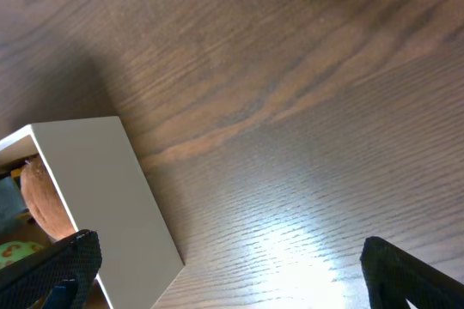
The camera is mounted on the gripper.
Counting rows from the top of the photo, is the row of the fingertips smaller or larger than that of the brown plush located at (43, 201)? larger
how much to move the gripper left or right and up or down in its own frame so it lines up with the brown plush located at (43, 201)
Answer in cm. 16 to the left, then 6 down
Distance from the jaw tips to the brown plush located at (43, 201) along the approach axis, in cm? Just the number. 13
